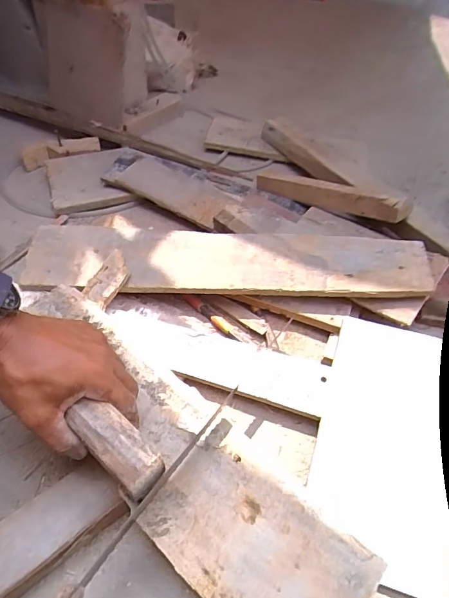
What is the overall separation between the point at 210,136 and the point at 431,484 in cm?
75.8

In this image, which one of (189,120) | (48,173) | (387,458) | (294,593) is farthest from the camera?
(189,120)

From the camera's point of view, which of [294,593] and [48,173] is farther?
[48,173]

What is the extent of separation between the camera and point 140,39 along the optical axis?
0.967m

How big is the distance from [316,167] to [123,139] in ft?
1.326

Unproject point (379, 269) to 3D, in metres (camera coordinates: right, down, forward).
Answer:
(0.215, -0.041, 0.576)

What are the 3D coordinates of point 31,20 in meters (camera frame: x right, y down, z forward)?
(-0.434, -0.629, 0.935)

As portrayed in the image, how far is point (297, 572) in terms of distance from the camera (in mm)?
353

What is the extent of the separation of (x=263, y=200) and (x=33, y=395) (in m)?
0.536

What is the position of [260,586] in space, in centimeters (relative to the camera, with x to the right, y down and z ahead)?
(3.0, 24.0, 34.6)

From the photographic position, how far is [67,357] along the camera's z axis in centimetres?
34.7

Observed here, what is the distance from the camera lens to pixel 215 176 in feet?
2.521

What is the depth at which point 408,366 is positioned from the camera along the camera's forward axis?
511 mm

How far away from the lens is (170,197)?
2.411 ft

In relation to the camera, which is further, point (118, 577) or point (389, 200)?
point (389, 200)

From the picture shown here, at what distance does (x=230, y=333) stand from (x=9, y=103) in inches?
32.21

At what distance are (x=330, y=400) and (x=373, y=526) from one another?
0.452 feet

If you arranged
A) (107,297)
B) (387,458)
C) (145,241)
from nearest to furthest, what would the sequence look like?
(387,458), (107,297), (145,241)

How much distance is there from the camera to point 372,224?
2.191 feet

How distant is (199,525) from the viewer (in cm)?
37.1

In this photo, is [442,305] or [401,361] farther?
[442,305]

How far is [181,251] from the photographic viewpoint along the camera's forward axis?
0.606m

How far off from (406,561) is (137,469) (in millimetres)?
296
